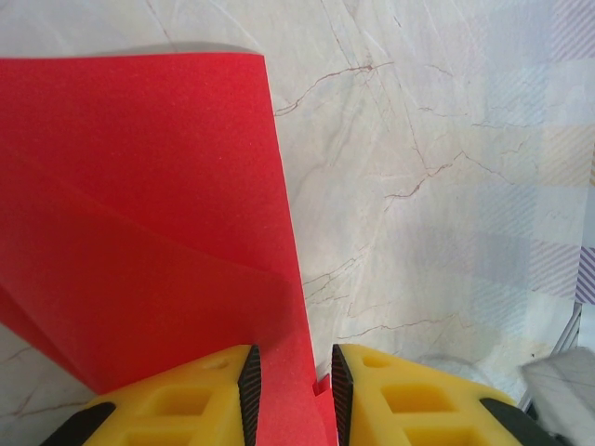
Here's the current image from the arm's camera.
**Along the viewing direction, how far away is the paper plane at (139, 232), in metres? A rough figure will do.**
About 0.07 metres from the camera.

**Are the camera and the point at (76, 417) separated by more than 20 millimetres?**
yep

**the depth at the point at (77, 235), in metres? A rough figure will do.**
Close to 0.06 metres.

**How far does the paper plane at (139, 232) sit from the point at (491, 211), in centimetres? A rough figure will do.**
Roughly 21 centimetres.

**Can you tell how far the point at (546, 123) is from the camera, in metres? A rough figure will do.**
Depth: 0.28 metres.

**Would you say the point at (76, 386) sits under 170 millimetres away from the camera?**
yep

